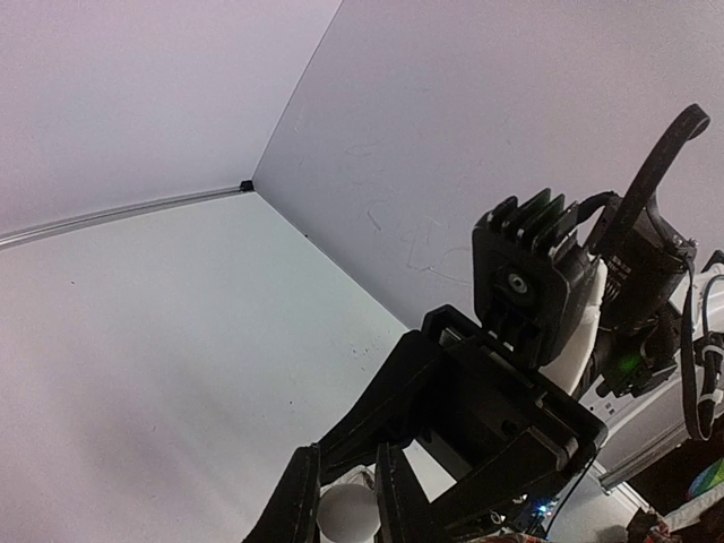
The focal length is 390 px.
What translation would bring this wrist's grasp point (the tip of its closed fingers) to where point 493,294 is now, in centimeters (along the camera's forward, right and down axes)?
(2.3, 4.4, -4.2)

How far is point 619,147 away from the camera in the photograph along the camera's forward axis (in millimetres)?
494

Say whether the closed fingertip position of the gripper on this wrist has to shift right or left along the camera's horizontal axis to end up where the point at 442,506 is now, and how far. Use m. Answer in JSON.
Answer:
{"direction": "right", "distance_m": 0.031}

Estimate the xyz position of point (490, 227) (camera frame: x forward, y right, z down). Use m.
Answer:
(0.101, 0.038, -0.010)

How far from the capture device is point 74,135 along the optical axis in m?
0.43

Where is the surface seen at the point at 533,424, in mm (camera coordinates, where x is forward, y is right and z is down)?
(124, 67, 60)

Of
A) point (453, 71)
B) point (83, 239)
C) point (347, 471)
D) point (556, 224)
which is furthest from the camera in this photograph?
point (453, 71)

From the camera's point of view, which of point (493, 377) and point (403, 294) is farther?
point (403, 294)

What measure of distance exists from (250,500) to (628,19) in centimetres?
84.9

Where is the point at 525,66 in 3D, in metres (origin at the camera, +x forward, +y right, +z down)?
(0.534, 0.285, -0.326)

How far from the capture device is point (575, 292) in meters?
0.09

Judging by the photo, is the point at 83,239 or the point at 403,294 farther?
the point at 403,294

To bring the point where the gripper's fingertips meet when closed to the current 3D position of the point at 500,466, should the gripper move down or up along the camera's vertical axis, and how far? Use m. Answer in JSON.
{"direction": "down", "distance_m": 0.020}

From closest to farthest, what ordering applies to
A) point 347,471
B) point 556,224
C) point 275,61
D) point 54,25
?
point 556,224 → point 347,471 → point 54,25 → point 275,61

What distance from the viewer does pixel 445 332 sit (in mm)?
179

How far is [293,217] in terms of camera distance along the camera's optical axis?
83.7cm

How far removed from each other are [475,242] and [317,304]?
0.55 m

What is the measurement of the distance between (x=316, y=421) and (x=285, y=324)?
0.539 feet

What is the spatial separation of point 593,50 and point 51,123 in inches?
31.88

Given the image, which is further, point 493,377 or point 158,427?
point 158,427

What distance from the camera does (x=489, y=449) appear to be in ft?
0.48

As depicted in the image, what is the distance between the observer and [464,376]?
0.15m

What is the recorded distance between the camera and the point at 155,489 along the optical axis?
302 millimetres

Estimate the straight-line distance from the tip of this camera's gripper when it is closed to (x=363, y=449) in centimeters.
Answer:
5.7

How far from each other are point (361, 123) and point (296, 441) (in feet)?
1.85

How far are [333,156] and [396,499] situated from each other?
2.414ft

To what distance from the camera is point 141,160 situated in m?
0.57
